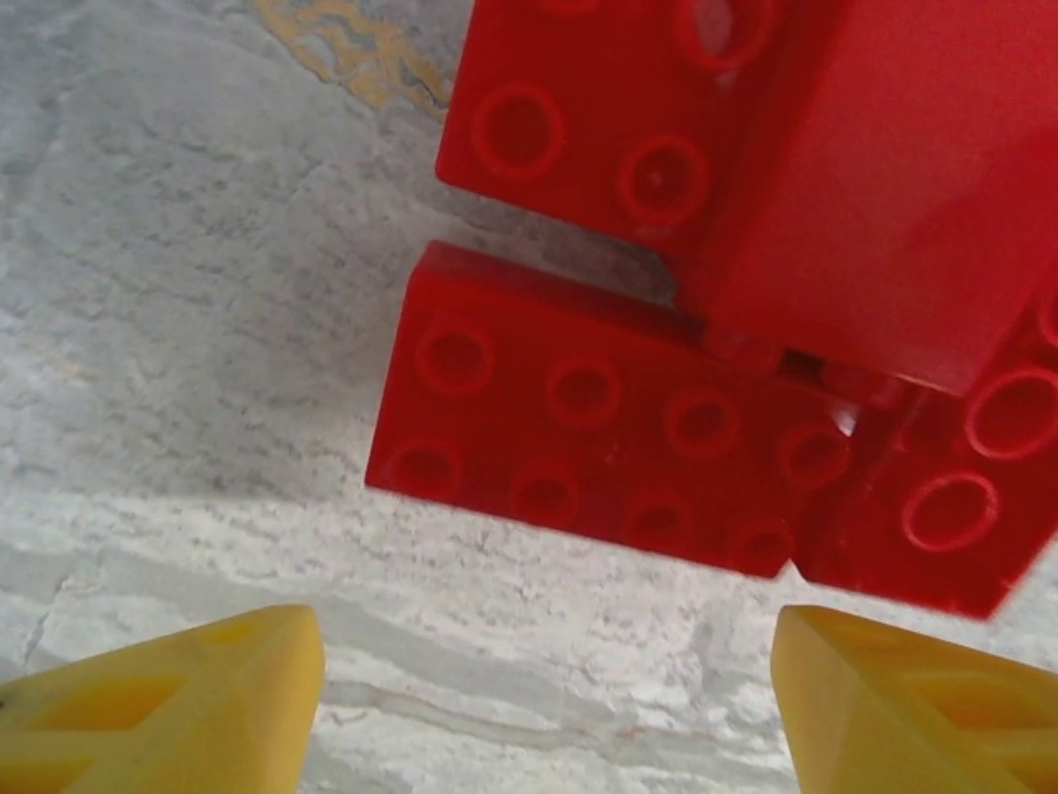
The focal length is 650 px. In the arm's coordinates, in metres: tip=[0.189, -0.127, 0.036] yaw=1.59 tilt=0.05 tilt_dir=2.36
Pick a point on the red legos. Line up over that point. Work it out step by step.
Red legos: pixel (612, 449)
Spot straight below the gripper: (540, 534)
Offset right in the picture ≈ 0.010 m
Offset up in the picture ≈ 0.028 m
Picture right, in the arm's axes = (cos(yaw), sin(yaw)) = (cos(1.59), sin(1.59)) = (-0.019, 1.000)
Picture up, in the arm's axes = (-sin(yaw), cos(yaw)) = (-1.000, -0.019)
Move = offset right × picture right + offset up × picture up = 0.010 × (-0.019, 1.000) + 0.028 × (-1.000, -0.019) = (-0.028, 0.009) m
New position = tip + move = (0.189, -0.127) + (-0.028, 0.009) = (0.161, -0.118) m
Length of the move = √((-0.028)² + 0.009²) = 0.029 m
Already lined up (within 0.02 m)? 0.029 ≥ 0.02, so no
